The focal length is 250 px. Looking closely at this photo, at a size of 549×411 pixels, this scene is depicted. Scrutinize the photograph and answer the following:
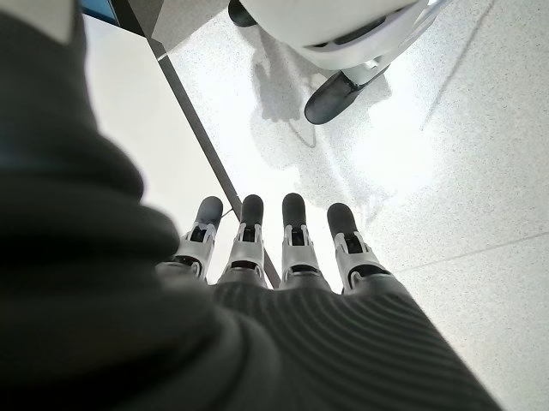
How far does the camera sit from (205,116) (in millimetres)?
623

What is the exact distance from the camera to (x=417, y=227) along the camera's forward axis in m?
0.531

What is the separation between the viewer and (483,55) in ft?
1.421

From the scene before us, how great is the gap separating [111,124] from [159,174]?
9.9 cm

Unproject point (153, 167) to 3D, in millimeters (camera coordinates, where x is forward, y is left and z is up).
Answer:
(422, 163, 64)

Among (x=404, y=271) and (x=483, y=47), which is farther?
(x=404, y=271)

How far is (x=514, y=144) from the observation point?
43.7 cm

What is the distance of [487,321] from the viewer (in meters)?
0.528

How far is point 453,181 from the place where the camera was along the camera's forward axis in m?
0.487

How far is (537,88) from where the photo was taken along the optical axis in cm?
41.0

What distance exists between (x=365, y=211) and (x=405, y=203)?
0.076m

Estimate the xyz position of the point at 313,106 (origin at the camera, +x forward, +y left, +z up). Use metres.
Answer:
(0.523, -0.125, 0.204)

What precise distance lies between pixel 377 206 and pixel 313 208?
0.134 meters

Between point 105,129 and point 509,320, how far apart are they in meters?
0.829

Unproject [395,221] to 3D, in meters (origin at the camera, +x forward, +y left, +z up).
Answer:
(0.544, -0.303, -0.032)

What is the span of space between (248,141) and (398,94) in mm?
317

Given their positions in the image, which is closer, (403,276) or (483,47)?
(483,47)

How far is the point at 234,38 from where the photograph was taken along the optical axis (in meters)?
0.566

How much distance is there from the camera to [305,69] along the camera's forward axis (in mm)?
533

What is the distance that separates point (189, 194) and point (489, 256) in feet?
1.950
